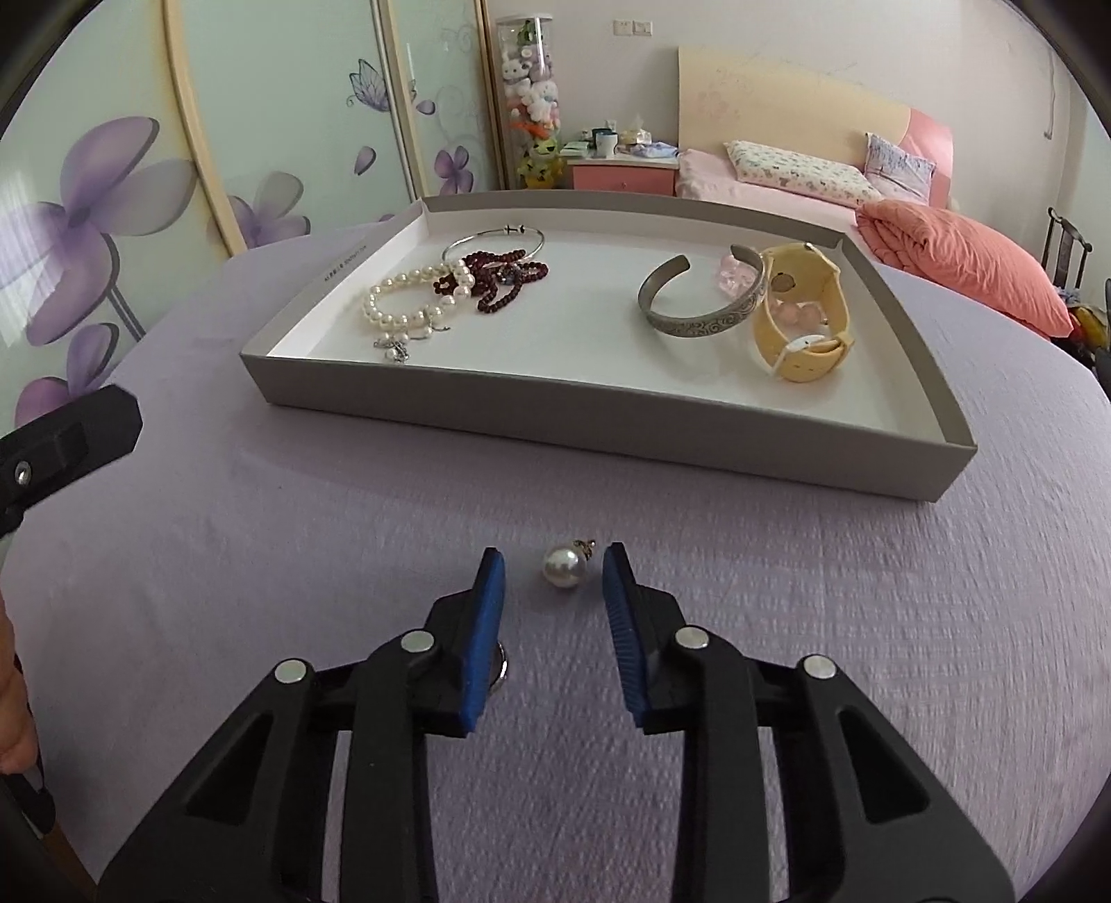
How wide is the pearl charm located at 564,562 from the gripper's point of view?
About 13 mm

Say which is nearer to the lens: the white tray or the nightstand.
The white tray

Could you tell me how far apart the pearl charm located at 564,562 and the nightstand located at 623,171 really are?
About 1875 mm

